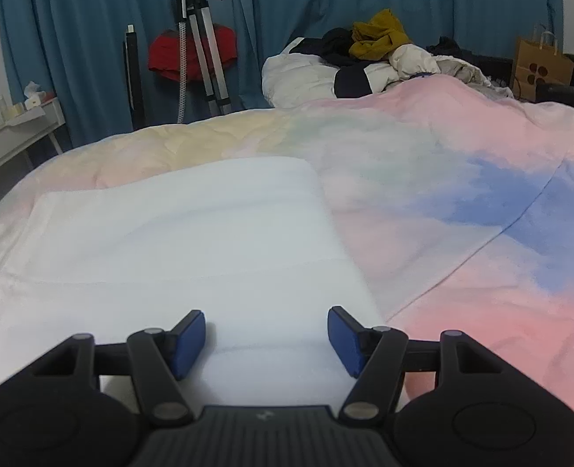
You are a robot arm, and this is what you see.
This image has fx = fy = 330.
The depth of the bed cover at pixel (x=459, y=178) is 30.6cm.
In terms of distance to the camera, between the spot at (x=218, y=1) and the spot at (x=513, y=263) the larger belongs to the spot at (x=218, y=1).
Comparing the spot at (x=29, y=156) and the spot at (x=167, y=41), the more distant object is the spot at (x=29, y=156).
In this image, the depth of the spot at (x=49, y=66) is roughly 137.2cm.
